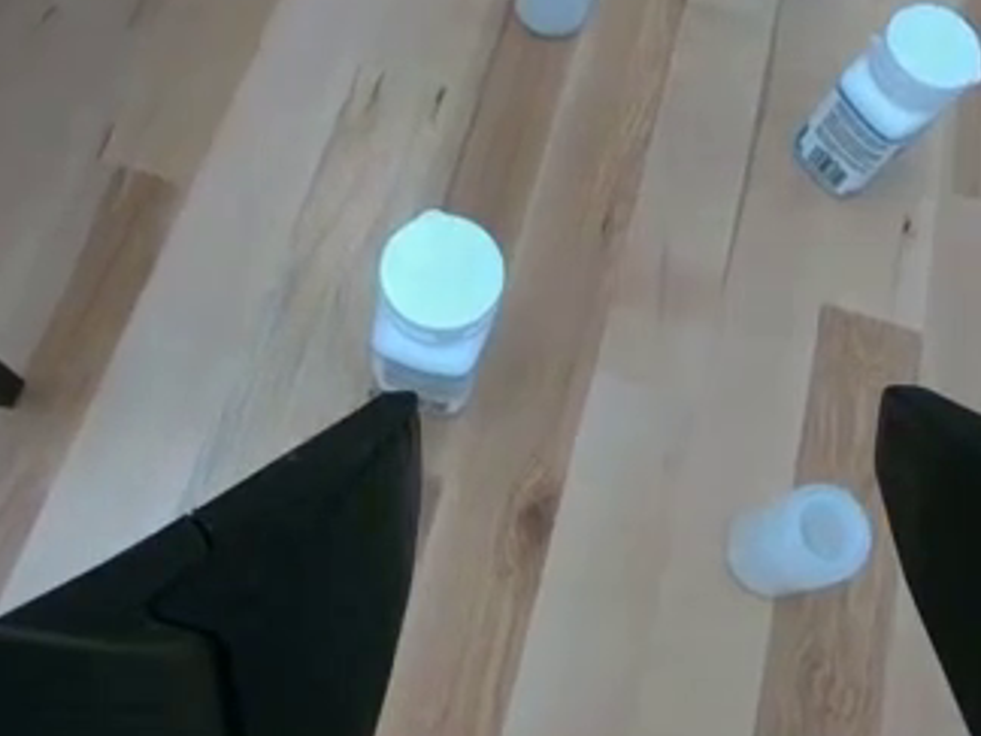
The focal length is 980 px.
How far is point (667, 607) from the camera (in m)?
0.360
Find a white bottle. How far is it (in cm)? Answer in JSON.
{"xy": [918, 68], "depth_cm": 36.8}
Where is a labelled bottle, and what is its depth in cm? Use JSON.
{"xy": [440, 271], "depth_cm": 30.4}
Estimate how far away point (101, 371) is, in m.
0.360
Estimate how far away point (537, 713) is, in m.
0.340
